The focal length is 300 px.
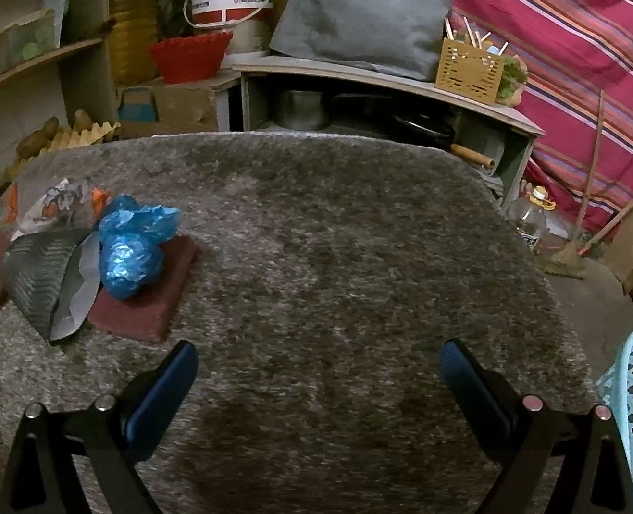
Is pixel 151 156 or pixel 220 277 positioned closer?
pixel 220 277

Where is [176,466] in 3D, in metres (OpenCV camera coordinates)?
(-0.068, 0.102, 0.105)

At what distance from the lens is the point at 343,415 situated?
135mm

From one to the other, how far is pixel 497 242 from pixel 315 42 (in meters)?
0.749

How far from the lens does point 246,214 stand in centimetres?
24.6

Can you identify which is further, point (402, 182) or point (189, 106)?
point (189, 106)

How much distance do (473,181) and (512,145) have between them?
0.452 meters

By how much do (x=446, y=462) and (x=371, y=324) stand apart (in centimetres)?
9.5

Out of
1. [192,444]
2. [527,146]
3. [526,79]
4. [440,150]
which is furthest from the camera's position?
[526,79]

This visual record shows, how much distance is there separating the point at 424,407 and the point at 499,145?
0.722m

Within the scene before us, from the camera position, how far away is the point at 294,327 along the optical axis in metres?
0.171

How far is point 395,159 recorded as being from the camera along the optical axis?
33.3 cm

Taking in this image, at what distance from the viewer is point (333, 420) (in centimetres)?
13.2

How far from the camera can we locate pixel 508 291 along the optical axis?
0.197 metres

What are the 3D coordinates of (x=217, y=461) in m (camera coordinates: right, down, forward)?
(-0.047, 0.098, 0.111)

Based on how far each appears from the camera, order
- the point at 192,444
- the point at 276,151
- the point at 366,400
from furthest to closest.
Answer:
the point at 276,151, the point at 366,400, the point at 192,444

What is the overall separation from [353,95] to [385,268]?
69.0 cm

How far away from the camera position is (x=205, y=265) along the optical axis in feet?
0.661

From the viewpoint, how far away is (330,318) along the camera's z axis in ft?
0.582

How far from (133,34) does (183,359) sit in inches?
37.75

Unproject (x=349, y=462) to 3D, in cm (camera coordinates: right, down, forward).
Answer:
(1.6, 9.8, 11.6)

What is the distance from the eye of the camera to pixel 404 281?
201 millimetres

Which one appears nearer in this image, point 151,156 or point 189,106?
point 151,156
